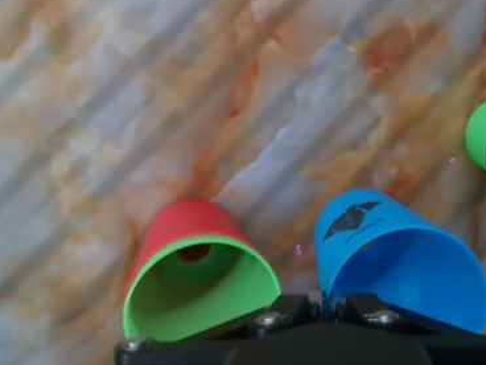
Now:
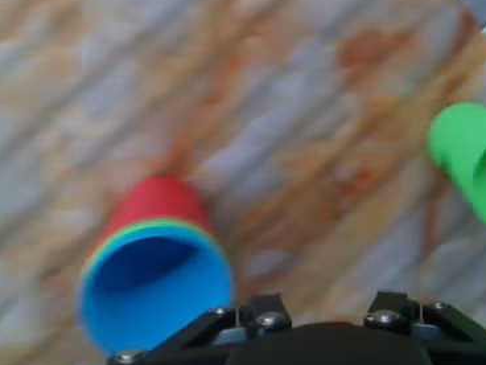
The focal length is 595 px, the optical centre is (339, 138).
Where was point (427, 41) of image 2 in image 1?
[454, 33]
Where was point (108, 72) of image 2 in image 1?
[120, 89]
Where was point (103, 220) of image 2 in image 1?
[123, 253]
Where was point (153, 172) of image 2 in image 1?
[175, 196]
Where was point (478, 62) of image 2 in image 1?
out of view
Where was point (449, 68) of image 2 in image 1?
[480, 60]
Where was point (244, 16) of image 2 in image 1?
[262, 19]
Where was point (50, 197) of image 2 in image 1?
[65, 232]
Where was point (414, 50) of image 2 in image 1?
[441, 44]
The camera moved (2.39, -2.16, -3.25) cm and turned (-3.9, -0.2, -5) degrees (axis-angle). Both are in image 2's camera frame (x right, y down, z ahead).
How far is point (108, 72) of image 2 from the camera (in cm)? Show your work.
Same point in image 1: (120, 89)
Lens distortion: small
Corrected for the turn = (120, 89) rotated by (3.9, 0.2, 5) degrees = (127, 29)
Disparity in y = 29 − 72 = -43 px
Pixels from centre = 29 − 138 = -109 px
Depth = (focal length × move down − pixels from centre × move ahead) ÷ disparity = (595 × (-2.16) − (-109) × (-3.25)) ÷ (-43) = (-1285.2 − 354.25) ÷ (-43) = -1639.45 ÷ (-43) = 38.1 cm
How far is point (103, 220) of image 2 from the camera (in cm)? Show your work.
Same point in image 1: (123, 253)
Lens distortion: small
Corrected for the turn = (123, 253) rotated by (3.9, 0.2, 5) degrees = (120, 193)
Disparity in y = 193 − 220 = -27 px
Pixels from centre = 193 − 138 = 55 px
Depth = (focal length × move down − pixels from centre × move ahead) ÷ disparity = (595 × (-2.16) − 55 × (-3.25)) ÷ (-27) = (-1285.2 − (-178.75)) ÷ (-27) = -1106.45 ÷ (-27) = 41.0 cm
